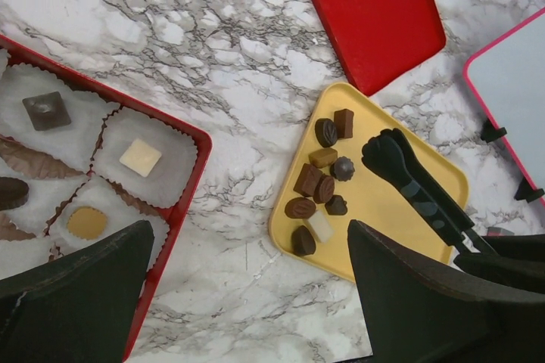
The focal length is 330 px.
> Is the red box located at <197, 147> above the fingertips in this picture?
Yes.
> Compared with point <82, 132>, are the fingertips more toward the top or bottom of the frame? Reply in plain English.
The fingertips are nearer the bottom of the frame than point <82, 132>.
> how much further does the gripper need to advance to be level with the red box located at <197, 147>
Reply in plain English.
For the fingertips to be even with the red box located at <197, 147>, the arm must advance 6.0 in.
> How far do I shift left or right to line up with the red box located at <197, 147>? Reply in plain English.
To line the gripper up with the red box located at <197, 147>, it needs to move 2.3 in to the left.
